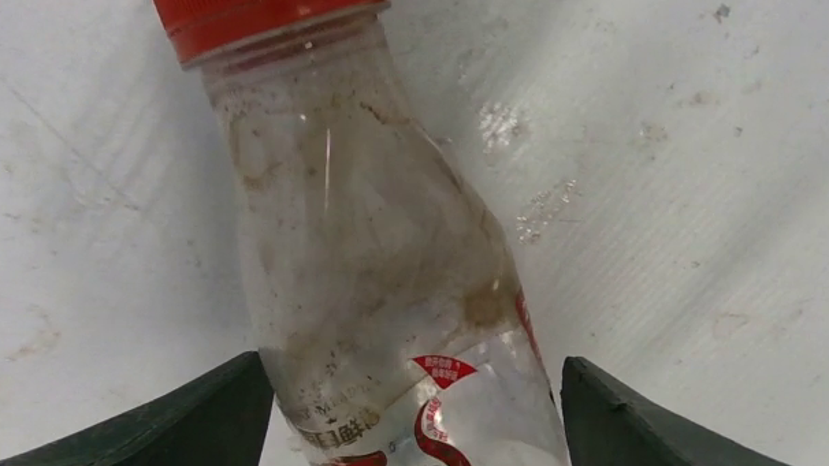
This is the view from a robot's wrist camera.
To get to the red cap @ (223, 4), must the short bottle @ (389, 312) move right or left in the picture?

left

If the robot picked up the red cap @ (223, 4) and carried it over to the reddish label @ (445, 368), would it move up or down in the image?

down

If the robot picked up the red cap @ (223, 4), which way would it have to carry it in the image to reach the short bottle @ (389, 312), down or up?

down

left or right: which way does the red cap @ (223, 4) go to reach the reddish label @ (445, 368)?

right

